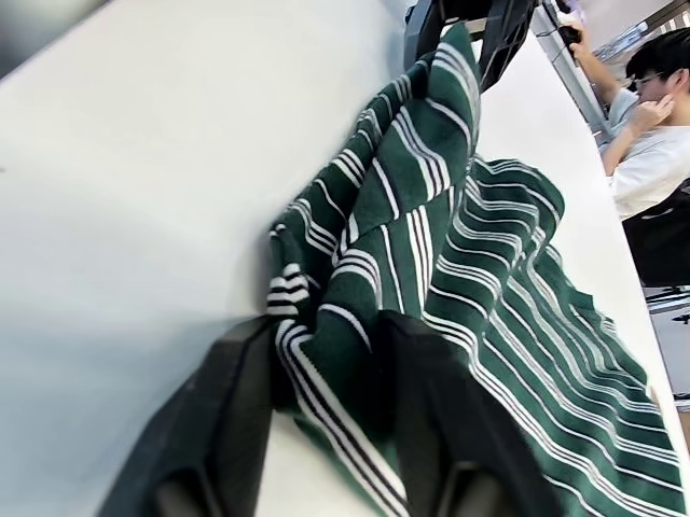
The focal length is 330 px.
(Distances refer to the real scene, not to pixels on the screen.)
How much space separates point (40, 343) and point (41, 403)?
0.013 metres

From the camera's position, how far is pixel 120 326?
0.273 ft

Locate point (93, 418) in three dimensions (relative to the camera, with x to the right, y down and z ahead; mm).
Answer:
(-57, 31, 75)

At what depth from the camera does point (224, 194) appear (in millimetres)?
108

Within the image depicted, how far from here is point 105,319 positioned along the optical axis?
82mm

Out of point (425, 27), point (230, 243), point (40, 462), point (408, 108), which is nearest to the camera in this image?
point (40, 462)

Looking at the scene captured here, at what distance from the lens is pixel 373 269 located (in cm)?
10.5

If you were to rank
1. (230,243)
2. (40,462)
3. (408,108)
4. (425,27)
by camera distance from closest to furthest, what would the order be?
(40,462), (230,243), (408,108), (425,27)

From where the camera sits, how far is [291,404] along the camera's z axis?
8.8 centimetres

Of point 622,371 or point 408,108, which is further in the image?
point 622,371

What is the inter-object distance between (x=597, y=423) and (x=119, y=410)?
241mm

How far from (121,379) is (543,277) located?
0.824ft

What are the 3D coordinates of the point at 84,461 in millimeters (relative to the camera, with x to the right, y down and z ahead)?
(-57, 39, 72)

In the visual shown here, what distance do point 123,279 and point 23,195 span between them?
3.0 centimetres

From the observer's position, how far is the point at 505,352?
166 mm

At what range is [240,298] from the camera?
9.9cm

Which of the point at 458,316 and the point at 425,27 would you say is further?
the point at 425,27

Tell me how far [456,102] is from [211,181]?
0.109m

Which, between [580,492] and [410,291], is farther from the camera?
[580,492]

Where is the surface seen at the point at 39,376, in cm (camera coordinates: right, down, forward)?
(-6.7, 2.0, 7.2)

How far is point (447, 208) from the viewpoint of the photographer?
134mm

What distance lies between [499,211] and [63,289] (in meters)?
0.204

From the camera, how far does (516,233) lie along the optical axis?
0.592 feet
